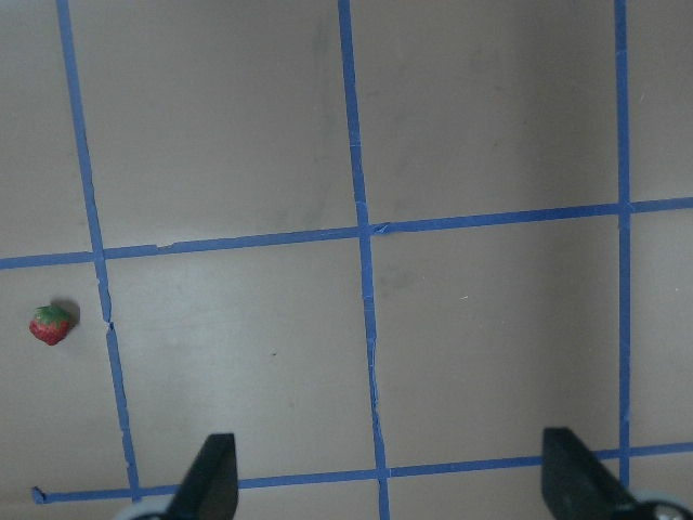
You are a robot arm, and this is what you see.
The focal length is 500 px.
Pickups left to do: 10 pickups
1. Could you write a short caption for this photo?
A lone strawberry rests on a grey surface marked with a grid of blue tape.
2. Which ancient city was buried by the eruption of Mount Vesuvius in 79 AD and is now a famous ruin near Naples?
Pompeii was buried by that eruption.
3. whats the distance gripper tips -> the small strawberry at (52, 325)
15.5 in
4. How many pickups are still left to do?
There are 10 pickups left to do.
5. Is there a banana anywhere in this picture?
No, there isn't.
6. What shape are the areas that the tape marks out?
They are roughly rectangular, with slightly slanted sides.
